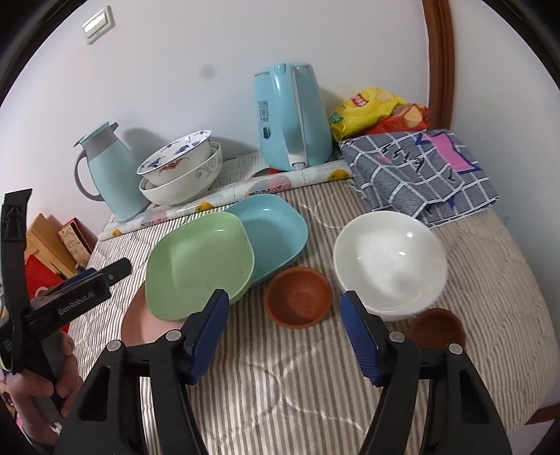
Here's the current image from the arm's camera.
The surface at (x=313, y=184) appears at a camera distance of 0.370 m.
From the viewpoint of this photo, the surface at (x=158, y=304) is 0.210 m away.
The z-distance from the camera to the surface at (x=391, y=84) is 0.397 m.
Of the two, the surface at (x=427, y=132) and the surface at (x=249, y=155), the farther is the surface at (x=249, y=155).
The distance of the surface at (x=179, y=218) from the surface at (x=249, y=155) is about 0.232 m.
